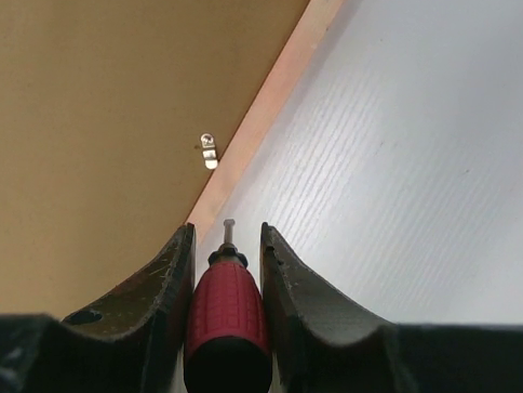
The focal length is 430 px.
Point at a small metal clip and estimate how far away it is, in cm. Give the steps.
Pixel: (206, 139)
Opposite edges: (206, 133), (212, 169)
Size in the image = sqrt((212 - 206)^2 + (169 - 133)^2) = 36 px
Physical size: about 2.4 cm
Depth = focal length * physical size / size in the image = 430 * 2.4 / 36 = 28.7 cm
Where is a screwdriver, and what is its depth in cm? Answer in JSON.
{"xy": [226, 342], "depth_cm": 9.4}
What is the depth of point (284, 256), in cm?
11.6
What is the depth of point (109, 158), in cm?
27.9
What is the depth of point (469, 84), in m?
0.255
